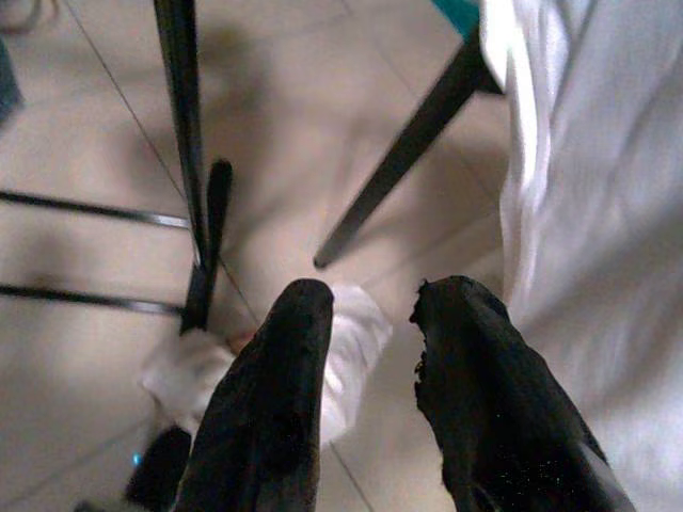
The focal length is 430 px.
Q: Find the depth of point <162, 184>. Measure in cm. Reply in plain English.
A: Point <162, 184> sits 72.6 centimeters from the camera.
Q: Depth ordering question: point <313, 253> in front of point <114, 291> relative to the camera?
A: No
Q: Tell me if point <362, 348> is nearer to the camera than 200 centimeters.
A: Yes
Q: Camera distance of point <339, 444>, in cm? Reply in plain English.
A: The depth of point <339, 444> is 64.0 centimeters.
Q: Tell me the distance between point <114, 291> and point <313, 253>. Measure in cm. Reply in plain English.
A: The Euclidean distance from point <114, 291> to point <313, 253> measures 31.1 centimeters.
